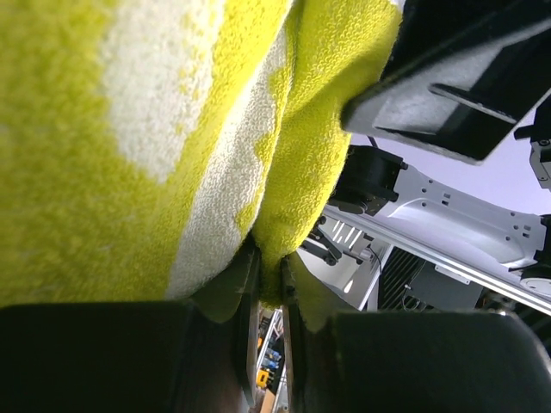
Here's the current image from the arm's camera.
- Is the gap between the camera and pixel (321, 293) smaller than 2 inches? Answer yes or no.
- No
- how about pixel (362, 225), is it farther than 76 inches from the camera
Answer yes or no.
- No
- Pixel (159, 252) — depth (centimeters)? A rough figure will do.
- Approximately 9 centimeters
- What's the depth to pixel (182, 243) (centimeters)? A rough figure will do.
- Approximately 10 centimeters
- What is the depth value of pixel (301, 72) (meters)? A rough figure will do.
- Approximately 0.11 meters
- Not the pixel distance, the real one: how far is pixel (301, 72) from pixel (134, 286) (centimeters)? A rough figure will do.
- Approximately 8 centimeters
